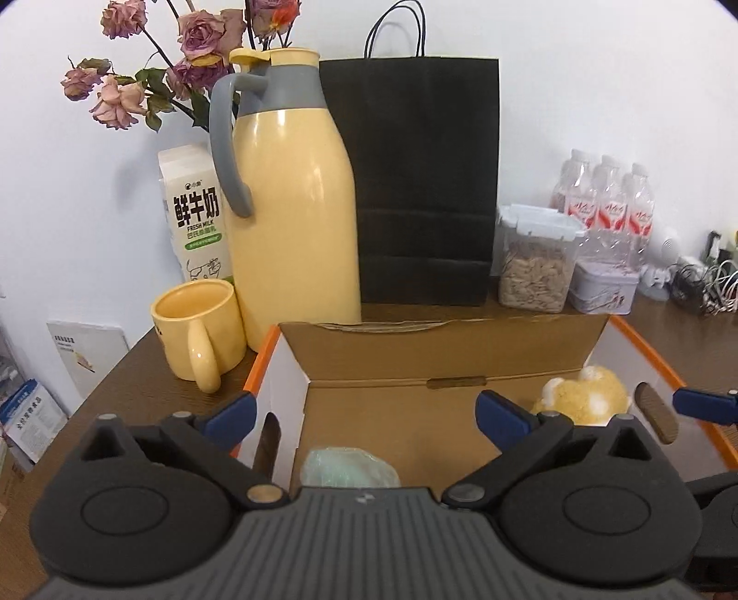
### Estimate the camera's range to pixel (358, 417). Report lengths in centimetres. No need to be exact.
About 28 centimetres

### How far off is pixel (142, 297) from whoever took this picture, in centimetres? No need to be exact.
About 66 centimetres

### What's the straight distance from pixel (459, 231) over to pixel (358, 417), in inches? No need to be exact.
About 10 inches

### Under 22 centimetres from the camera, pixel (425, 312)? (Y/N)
N

